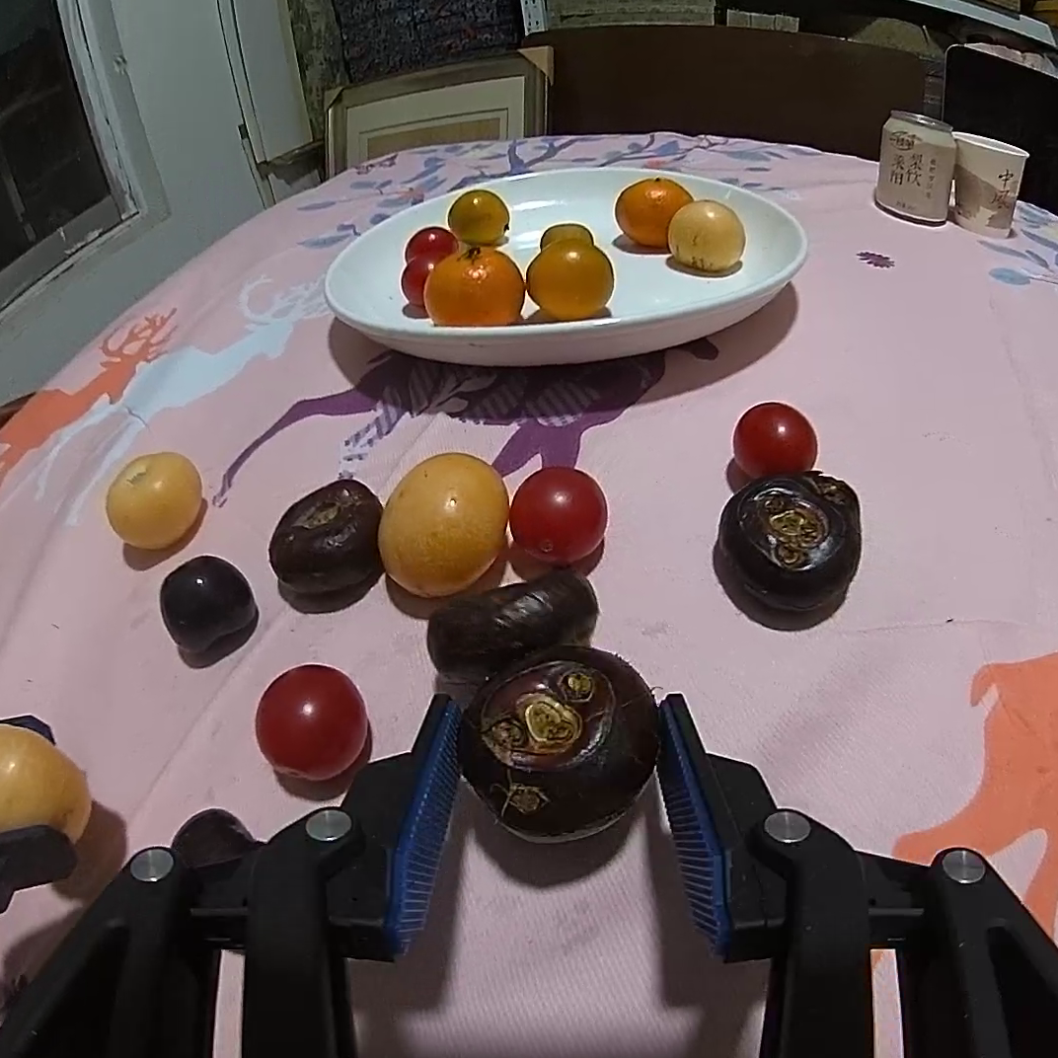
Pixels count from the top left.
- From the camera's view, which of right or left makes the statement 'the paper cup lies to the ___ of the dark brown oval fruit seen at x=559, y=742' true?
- Right.
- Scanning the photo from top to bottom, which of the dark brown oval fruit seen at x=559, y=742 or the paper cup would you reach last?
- The dark brown oval fruit.
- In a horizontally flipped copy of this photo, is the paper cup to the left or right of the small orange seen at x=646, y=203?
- Left.
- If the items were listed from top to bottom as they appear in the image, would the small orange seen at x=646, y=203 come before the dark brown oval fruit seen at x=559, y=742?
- Yes.
